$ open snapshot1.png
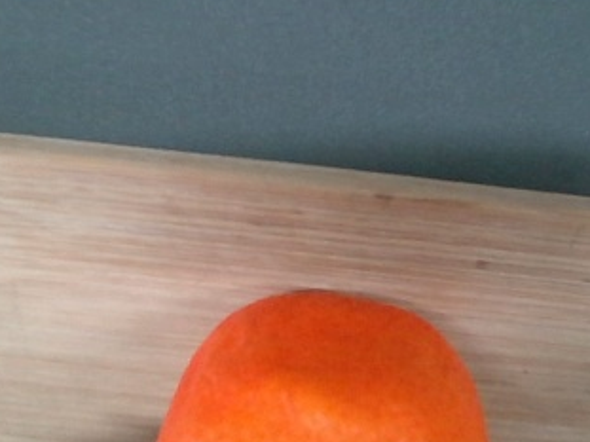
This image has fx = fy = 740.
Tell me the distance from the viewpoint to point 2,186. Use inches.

6.7 inches

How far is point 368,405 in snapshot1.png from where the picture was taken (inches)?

5.1 inches

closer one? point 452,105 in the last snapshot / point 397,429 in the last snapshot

point 397,429 in the last snapshot

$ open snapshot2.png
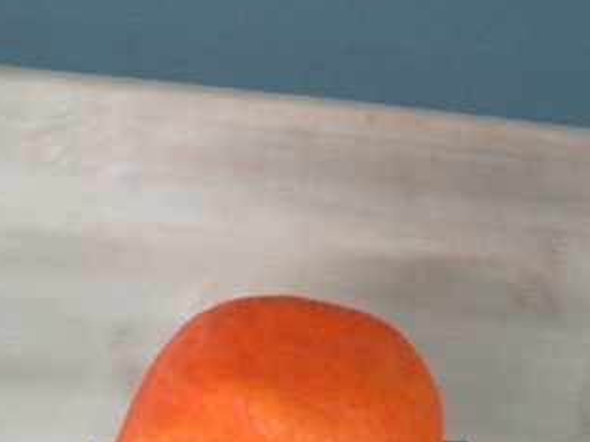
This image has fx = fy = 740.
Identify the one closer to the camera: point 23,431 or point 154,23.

point 154,23

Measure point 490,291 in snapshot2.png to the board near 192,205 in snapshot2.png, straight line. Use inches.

4.6 inches

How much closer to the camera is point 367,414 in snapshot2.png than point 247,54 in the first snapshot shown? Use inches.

1.5 inches

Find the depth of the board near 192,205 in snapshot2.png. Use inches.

10.8 inches

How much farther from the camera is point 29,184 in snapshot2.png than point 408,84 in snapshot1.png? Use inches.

4.4 inches

